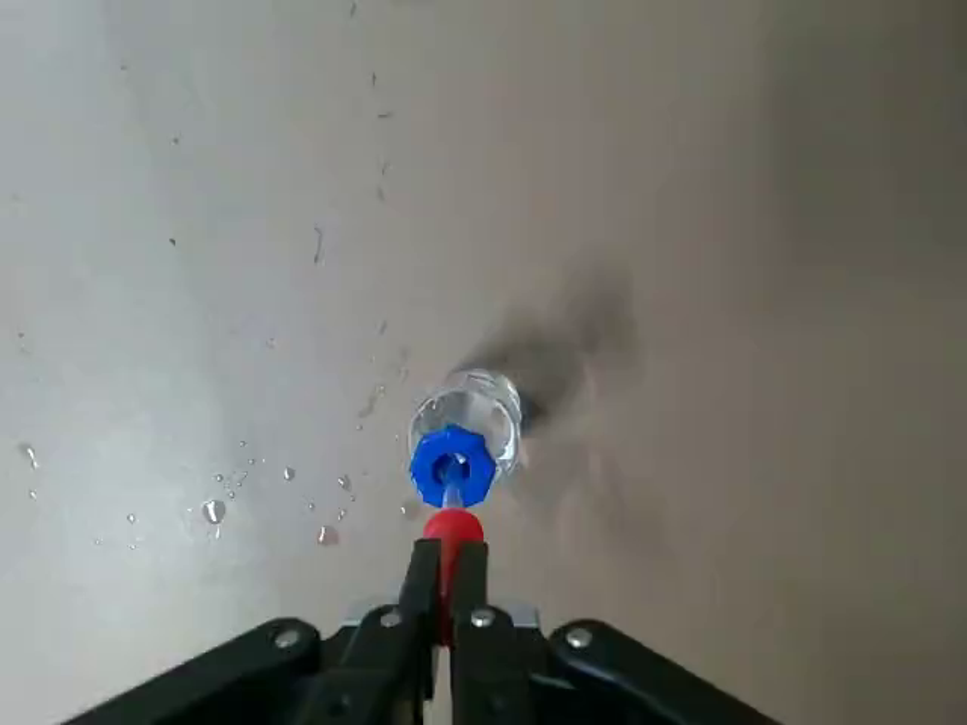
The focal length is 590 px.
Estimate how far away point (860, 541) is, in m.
0.35
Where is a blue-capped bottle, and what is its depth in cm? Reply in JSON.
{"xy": [464, 429], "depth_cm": 26.0}
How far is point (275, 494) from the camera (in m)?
0.36
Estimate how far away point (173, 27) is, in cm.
31.5
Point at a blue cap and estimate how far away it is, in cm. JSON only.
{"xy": [451, 456], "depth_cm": 24.4}
